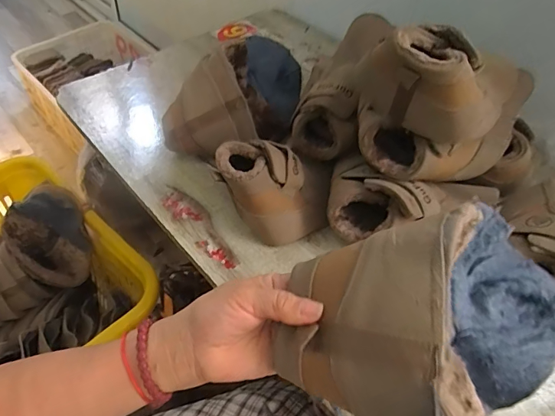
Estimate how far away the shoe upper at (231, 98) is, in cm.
70.5
